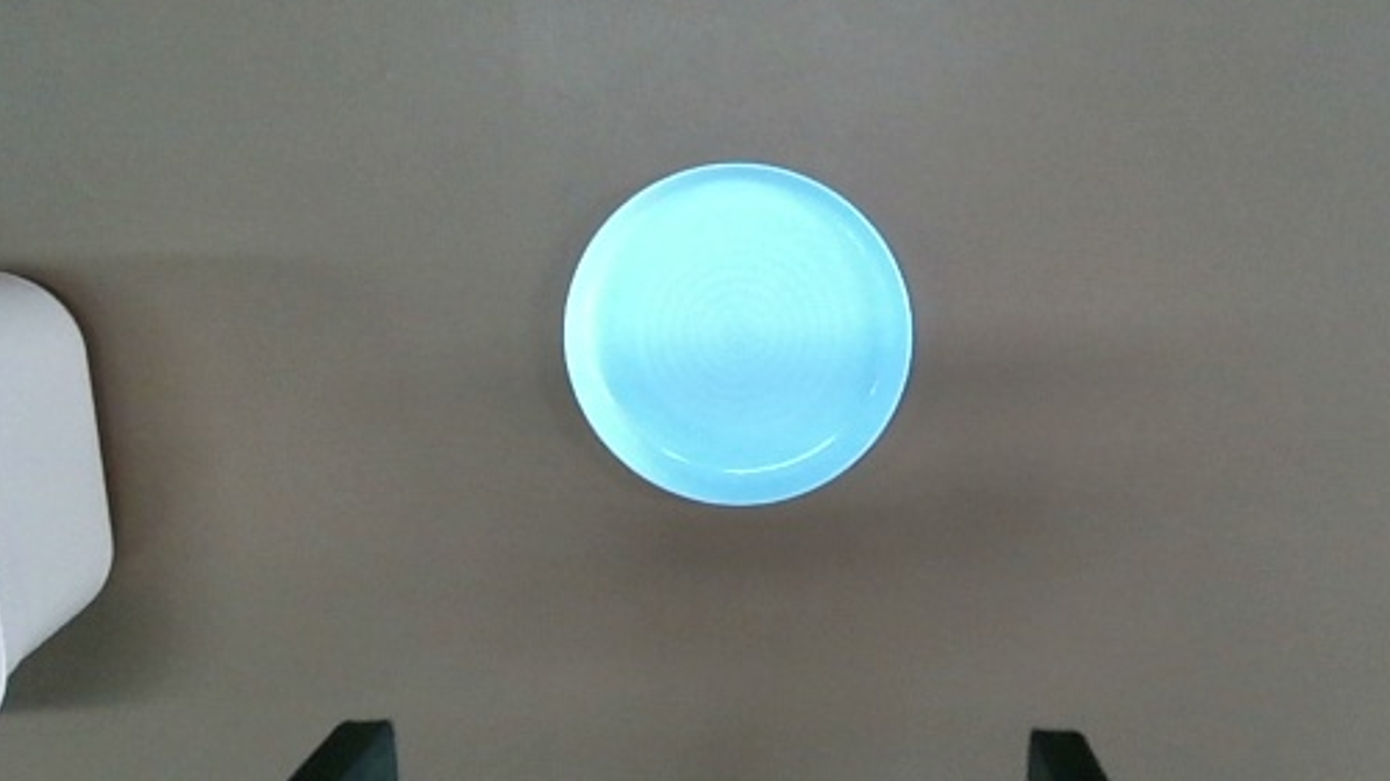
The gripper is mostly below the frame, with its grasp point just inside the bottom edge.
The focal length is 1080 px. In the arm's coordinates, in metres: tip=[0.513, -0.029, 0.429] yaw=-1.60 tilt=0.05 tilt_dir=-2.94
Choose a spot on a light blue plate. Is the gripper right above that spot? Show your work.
Light blue plate: at (740, 304)
Spot straight below the gripper: (756, 341)
Error right in the image ≈ -0.008 m
Error up in the image ≈ 0.021 m
Image right, in the arm's axes = (cos(yaw), sin(yaw)) = (cos(-1.60), sin(-1.60)) = (-0.029, -1.000)
Image up, in the arm's axes = (-sin(yaw), cos(yaw)) = (1.000, -0.029)
Move = error right · image right + error up · image up = -0.008 · (-0.029, -1.000) + 0.021 · (1.000, -0.029) = (0.021, 0.007) m
Goal = tip + move = (0.513, -0.029) + (0.021, 0.007) = (0.534, -0.022) m
Length of the move = √(0.021² + 0.007²) = 0.022 m
Lined up (within 0.02 m)? 0.022 ≥ 0.02, so no
